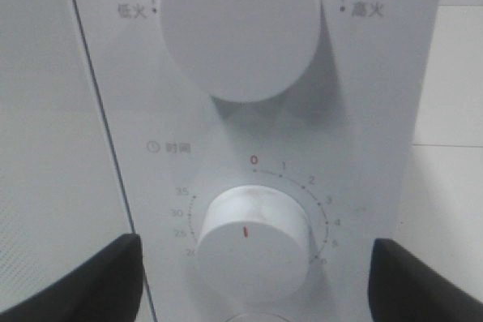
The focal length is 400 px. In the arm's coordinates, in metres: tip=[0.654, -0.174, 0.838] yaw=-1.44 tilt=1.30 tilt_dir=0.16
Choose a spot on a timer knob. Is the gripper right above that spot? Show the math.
Timer knob: at (254, 242)
Where the gripper would land: (260, 264)
Gap right in the image ≈ -0.001 m
Gap up in the image ≈ 0.004 m
Image right, in the arm's axes = (cos(yaw), sin(yaw)) = (cos(-1.44), sin(-1.44)) = (0.130, -0.991)
Image up, in the arm's axes = (-sin(yaw), cos(yaw)) = (0.991, 0.130)
Move = gap right * image right + gap up * image up = -0.001 * (0.130, -0.991) + 0.004 * (0.991, 0.130) = (0.004, 0.002) m
New position = tip + move = (0.654, -0.174) + (0.004, 0.002) = (0.658, -0.172) m
Length of the move = sqrt(0.004^2 + 0.002^2) = 0.004 m
Lined up (within 0.02 m)? 0.004 < 0.02, so yes
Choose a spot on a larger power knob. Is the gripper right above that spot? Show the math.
Larger power knob: at (240, 27)
Where the gripper would land: (260, 264)
Gap right in the image ≈ 0.000 m
Gap up in the image ≈ 0.009 m
Image right, in the arm's axes = (cos(yaw), sin(yaw)) = (cos(-1.44), sin(-1.44)) = (0.130, -0.991)
Image up, in the arm's axes = (-sin(yaw), cos(yaw)) = (0.991, 0.130)
Move = gap right * image right + gap up * image up = 0.000 * (0.130, -0.991) + 0.009 * (0.991, 0.130) = (0.009, 0.001) m
New position = tip + move = (0.654, -0.174) + (0.009, 0.001) = (0.663, -0.173) m
Length of the move = sqrt(0.009^2 + 0.001^2) = 0.009 m
Lined up (within 0.02 m)? 0.009 < 0.02, so yes
